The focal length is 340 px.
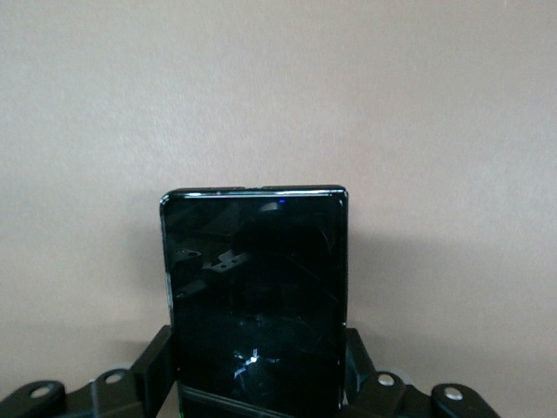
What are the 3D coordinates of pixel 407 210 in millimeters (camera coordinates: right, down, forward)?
(60, -1, 161)

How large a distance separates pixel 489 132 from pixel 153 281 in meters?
0.174

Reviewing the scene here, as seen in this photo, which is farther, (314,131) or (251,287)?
(314,131)

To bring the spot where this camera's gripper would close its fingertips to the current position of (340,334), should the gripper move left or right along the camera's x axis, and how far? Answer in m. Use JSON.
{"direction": "right", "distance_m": 0.033}

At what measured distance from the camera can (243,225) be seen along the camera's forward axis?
122 mm

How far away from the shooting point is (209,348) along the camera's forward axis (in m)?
0.131

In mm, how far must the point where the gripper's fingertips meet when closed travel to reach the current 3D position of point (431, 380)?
88

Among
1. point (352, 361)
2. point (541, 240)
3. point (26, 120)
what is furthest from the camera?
point (541, 240)

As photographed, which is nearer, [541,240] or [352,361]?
[352,361]

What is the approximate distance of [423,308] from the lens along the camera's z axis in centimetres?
16.5

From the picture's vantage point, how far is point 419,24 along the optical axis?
155 mm

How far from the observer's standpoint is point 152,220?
0.153 metres

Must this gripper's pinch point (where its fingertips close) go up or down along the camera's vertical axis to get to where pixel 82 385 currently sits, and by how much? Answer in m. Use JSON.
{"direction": "down", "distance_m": 0.018}

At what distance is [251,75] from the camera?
0.152 m

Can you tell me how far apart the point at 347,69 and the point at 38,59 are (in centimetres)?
13.6

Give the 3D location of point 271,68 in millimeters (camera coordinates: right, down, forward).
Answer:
(-4, -65, 152)

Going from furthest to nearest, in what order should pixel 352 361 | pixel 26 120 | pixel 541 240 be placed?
1. pixel 541 240
2. pixel 26 120
3. pixel 352 361

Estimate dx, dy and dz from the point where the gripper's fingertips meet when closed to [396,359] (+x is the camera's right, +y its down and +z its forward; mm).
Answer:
(67, 10, 1)

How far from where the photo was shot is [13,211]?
0.487 ft

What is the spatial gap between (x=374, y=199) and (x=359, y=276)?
3.7 cm

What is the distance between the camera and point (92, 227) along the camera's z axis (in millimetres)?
151

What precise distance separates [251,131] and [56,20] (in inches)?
3.78

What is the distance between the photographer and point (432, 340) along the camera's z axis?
0.166 m

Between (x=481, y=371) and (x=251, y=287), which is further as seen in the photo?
(x=481, y=371)

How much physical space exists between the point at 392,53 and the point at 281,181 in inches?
3.08

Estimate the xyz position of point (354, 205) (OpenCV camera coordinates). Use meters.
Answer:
(0.035, -0.003, 0.159)

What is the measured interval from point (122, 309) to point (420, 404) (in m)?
0.128
